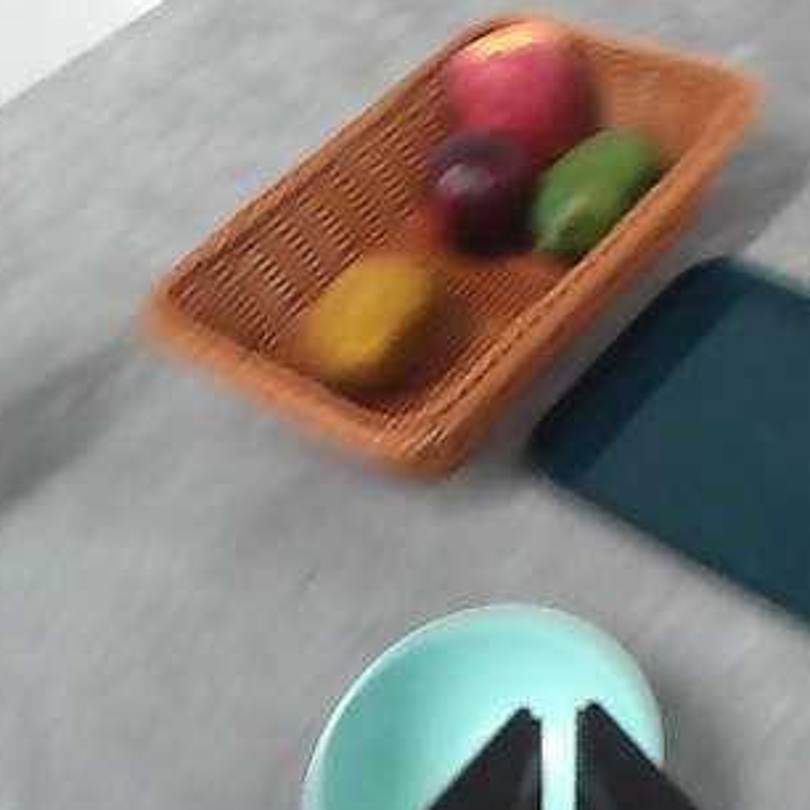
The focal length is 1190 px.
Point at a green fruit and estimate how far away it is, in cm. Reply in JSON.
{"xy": [604, 173], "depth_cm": 58.5}
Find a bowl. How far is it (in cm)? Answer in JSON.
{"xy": [440, 689], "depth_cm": 44.3}
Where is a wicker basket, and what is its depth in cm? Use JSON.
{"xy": [228, 305], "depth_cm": 60.0}
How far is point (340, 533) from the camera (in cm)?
54.3
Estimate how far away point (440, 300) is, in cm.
58.2
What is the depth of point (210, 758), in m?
0.479
